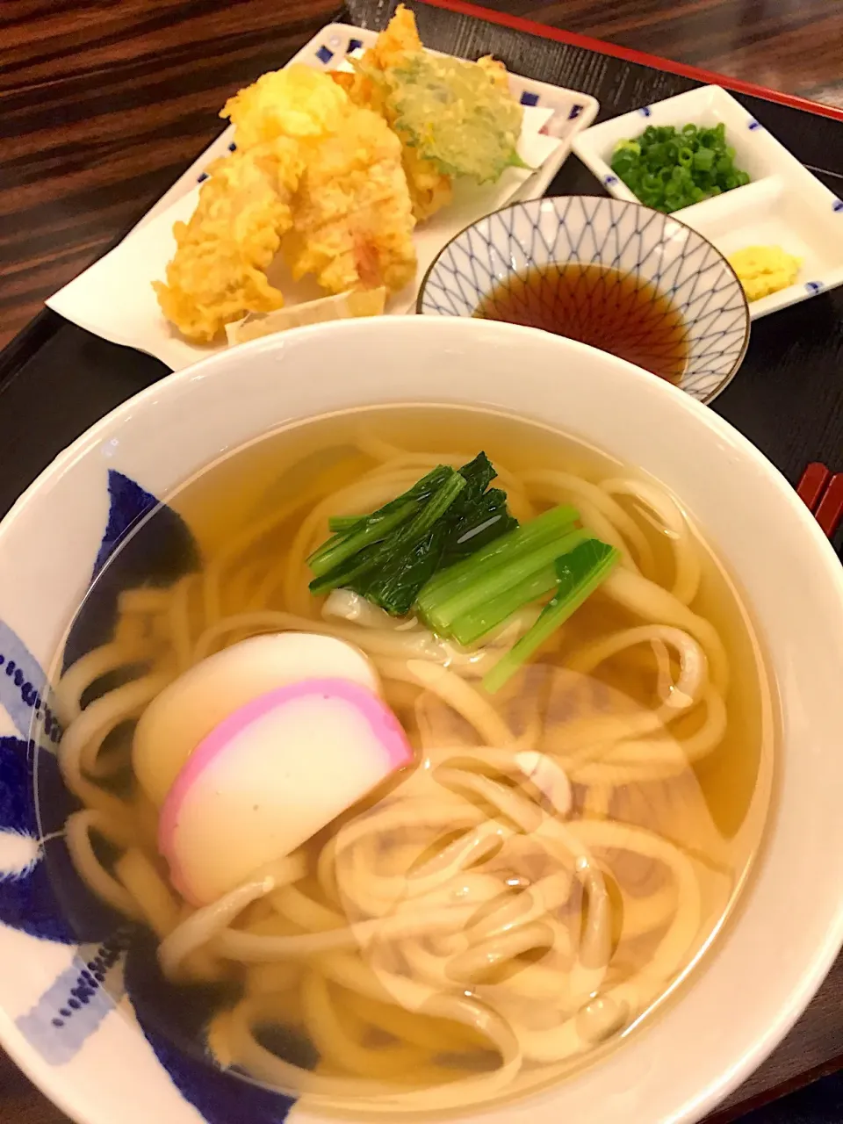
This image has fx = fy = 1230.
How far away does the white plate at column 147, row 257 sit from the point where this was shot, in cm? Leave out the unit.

39.0

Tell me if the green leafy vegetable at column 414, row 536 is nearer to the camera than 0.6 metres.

yes

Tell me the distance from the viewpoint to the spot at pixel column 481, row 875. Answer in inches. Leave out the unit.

10.3

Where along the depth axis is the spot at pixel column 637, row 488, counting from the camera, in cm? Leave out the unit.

28.4

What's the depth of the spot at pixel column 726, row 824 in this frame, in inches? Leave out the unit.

10.2

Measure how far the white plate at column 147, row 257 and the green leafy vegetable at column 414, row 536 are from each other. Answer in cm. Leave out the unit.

16.1

